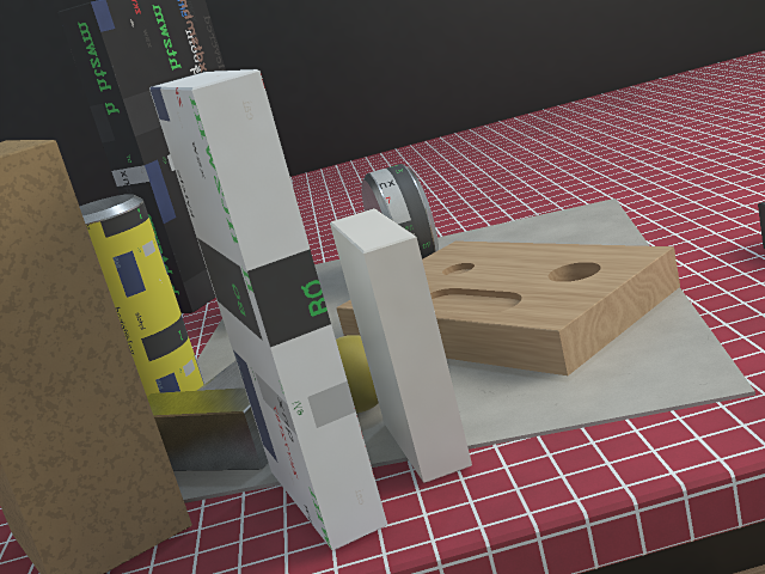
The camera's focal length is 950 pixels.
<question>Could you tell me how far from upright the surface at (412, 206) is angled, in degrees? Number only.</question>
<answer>26</answer>
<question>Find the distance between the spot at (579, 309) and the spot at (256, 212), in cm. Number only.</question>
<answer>23</answer>
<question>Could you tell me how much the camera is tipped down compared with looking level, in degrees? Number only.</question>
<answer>18</answer>
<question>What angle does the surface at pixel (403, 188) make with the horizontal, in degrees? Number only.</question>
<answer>43</answer>
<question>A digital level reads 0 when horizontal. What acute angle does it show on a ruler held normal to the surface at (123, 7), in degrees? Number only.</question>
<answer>0</answer>
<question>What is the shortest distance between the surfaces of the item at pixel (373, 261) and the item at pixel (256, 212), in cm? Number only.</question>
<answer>3</answer>
